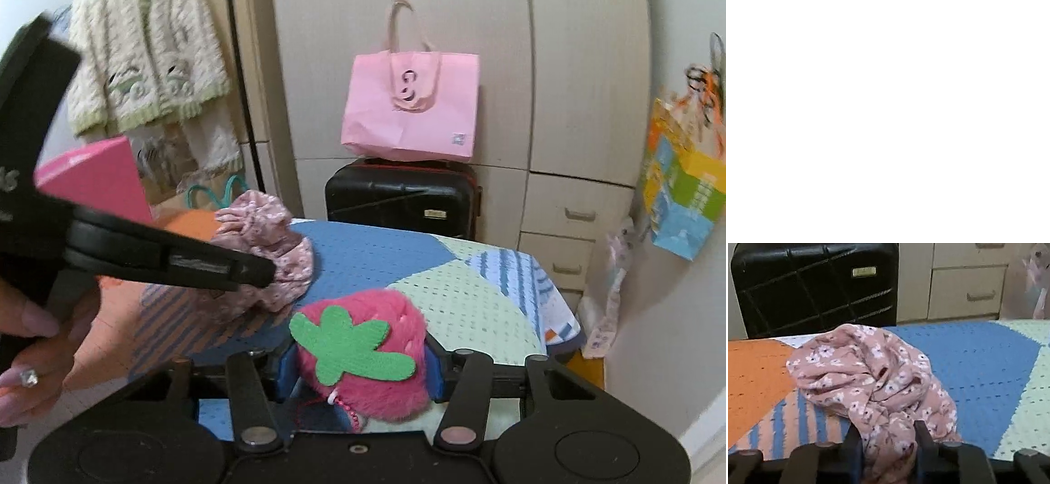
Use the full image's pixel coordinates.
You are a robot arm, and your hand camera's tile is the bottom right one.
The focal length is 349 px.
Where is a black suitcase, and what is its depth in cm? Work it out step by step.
Pixel: (816, 279)
Edges: (733, 282), (898, 267)
Size in pixels = √((898 − 733)² + (282 − 267)²) = 166 px
True size ≈ 34.9 cm
Depth = focal length × true size / size in pixels = 349 × 34.9 / 166 = 73.4 cm
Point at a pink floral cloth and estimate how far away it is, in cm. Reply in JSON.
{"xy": [877, 377], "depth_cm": 14.8}
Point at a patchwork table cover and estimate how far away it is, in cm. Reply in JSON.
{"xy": [974, 363], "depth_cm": 22.9}
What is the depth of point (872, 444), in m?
0.123
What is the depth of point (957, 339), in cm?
24.9
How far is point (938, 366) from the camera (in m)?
0.226
